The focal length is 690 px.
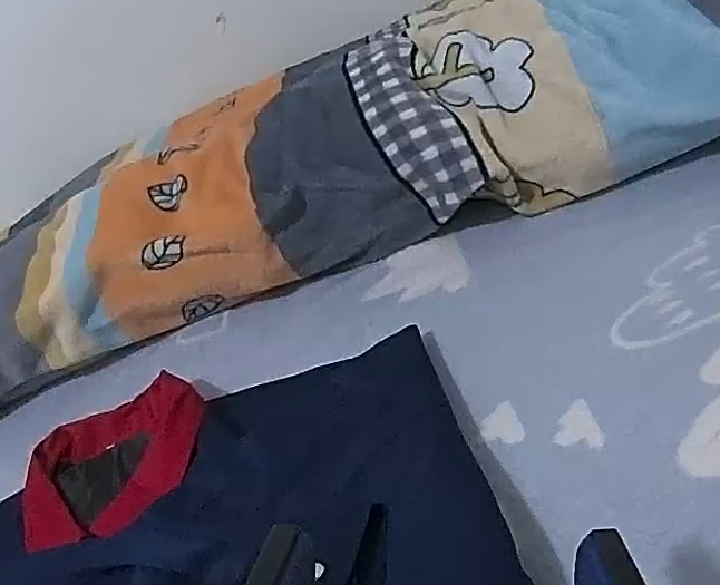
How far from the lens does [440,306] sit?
473 mm

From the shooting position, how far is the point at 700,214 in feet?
1.40

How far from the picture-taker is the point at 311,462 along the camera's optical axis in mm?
379

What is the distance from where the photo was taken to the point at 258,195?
0.55 meters

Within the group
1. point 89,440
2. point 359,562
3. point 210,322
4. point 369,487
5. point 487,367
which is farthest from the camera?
point 210,322

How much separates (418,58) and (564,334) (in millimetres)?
270

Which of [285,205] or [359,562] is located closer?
[359,562]

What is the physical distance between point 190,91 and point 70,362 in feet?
1.83

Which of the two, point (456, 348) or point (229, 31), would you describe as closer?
point (456, 348)

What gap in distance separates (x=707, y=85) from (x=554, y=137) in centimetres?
12.4

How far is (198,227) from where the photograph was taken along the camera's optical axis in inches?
21.80

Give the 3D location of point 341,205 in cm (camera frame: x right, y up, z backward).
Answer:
(-1.5, 6.7, -52.9)

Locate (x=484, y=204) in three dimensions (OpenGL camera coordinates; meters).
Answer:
(0.101, 0.073, -0.558)

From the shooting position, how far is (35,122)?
996mm

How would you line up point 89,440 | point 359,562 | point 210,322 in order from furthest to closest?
point 210,322, point 89,440, point 359,562

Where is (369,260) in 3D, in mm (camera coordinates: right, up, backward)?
(8, 26, -559)

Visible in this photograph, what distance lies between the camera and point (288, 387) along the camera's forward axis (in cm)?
45.6

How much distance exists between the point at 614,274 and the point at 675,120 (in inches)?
5.76

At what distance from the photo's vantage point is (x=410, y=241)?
0.55 metres

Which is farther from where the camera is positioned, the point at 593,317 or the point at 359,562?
the point at 593,317

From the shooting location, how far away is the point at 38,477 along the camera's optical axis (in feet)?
1.58

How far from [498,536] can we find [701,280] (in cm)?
20.7

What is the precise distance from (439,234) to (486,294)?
105 mm
